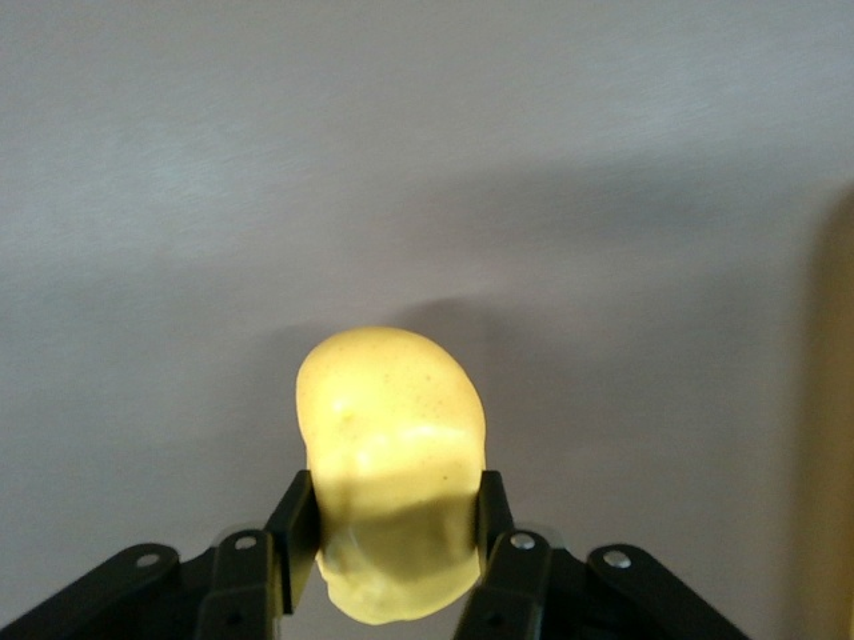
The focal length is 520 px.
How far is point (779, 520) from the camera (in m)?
0.23
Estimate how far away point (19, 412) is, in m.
0.21
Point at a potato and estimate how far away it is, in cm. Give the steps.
Pixel: (390, 410)
Edge pixels: (314, 483), (483, 460)
Apparent size = sqrt((483 - 314)**2 + (483 - 460)**2) = 171 px
True size ~ 4.7 cm
Depth = focal length * true size / apparent size = 520 * 4.7 / 171 = 14.3 cm
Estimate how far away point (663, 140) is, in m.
0.19
